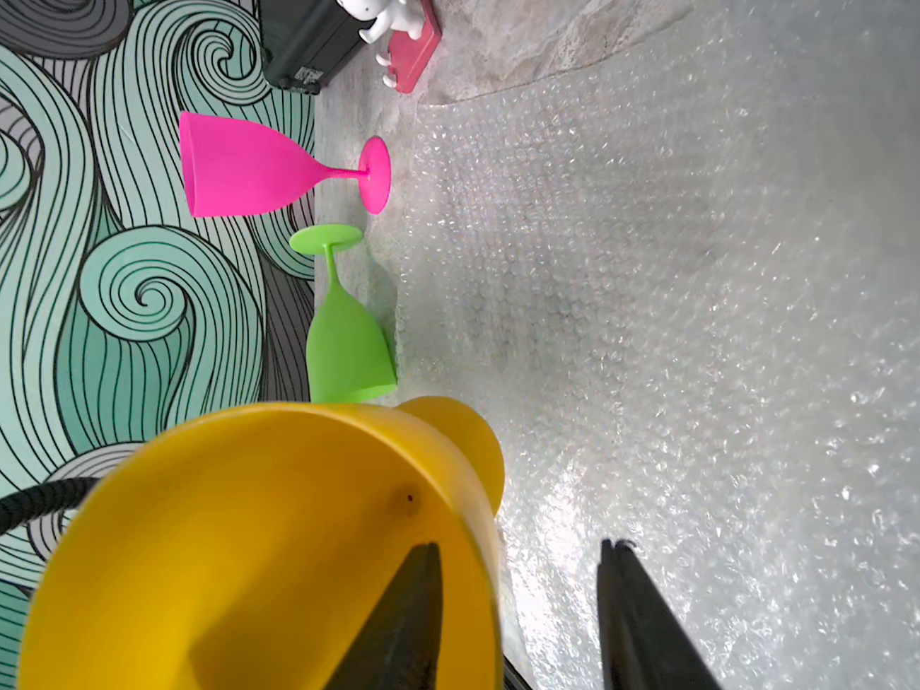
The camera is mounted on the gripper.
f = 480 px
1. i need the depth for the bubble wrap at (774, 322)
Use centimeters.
20.9cm
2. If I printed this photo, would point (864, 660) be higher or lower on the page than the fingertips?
Lower
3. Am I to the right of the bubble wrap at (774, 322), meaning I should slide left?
No
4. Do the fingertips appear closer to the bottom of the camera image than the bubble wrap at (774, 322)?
Yes
